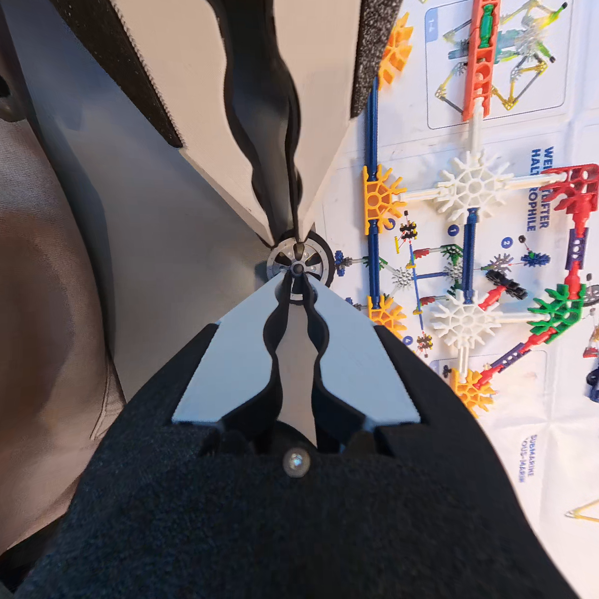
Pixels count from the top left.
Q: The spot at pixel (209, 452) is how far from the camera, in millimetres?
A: 58
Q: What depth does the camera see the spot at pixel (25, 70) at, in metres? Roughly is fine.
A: 0.14
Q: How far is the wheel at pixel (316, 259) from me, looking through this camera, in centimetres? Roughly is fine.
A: 15
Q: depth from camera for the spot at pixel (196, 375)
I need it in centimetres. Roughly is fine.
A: 7
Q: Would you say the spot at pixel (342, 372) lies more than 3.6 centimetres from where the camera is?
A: yes
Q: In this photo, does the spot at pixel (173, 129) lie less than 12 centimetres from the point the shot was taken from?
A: yes
